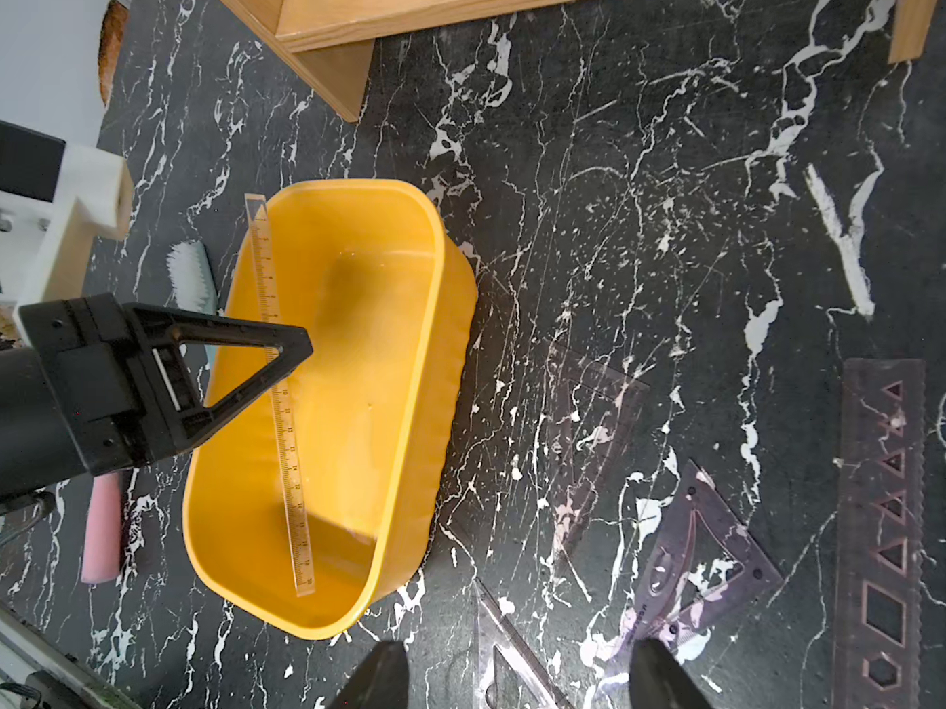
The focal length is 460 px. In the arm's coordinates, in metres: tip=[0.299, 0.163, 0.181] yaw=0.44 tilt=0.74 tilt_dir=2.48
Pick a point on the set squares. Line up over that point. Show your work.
Set squares: at (698, 546)
Going straight down, the gripper lands at: (641, 558)
Offset right in the image ≈ 0.030 m
Offset up in the image ≈ 0.007 m
Image right, in the arm's axes = (cos(yaw), sin(yaw)) = (cos(0.44), sin(0.44)) = (0.905, 0.426)
Image up, in the arm's axes = (-sin(yaw), cos(yaw)) = (-0.426, 0.905)
Move = offset right × image right + offset up × image up = 0.030 × (0.905, 0.426) + 0.007 × (-0.426, 0.905) = (0.024, 0.019) m
New position = tip + move = (0.299, 0.163) + (0.024, 0.019) = (0.323, 0.182) m
Distance to move = √(0.024² + 0.019²) = 0.031 m
Already lined up (within 0.02 m)? 0.031 ≥ 0.02, so no
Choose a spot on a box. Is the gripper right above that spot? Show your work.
Box: at (452, 286)
Going straight down, the gripper lands at: (641, 558)
Offset right in the image ≈ -0.091 m
Offset up in the image ≈ 0.139 m
Image right, in the arm's axes = (cos(yaw), sin(yaw)) = (cos(0.44), sin(0.44)) = (0.905, 0.426)
Image up, in the arm's axes = (-sin(yaw), cos(yaw)) = (-0.426, 0.905)
Move = offset right × image right + offset up × image up = -0.091 × (0.905, 0.426) + 0.139 × (-0.426, 0.905) = (-0.142, 0.087) m
New position = tip + move = (0.299, 0.163) + (-0.142, 0.087) = (0.157, 0.250) m
Distance to move = √((-0.142)² + 0.087²) = 0.167 m
Lined up (within 0.02 m)? 0.167 ≥ 0.02, so no
